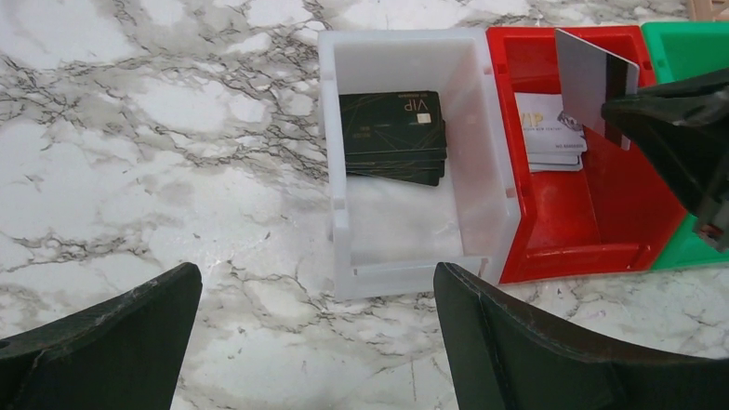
Where does the green tray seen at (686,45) sit, left or right, with respect to the gripper? right
What depth does the camera see the green tray at? 30.6 centimeters
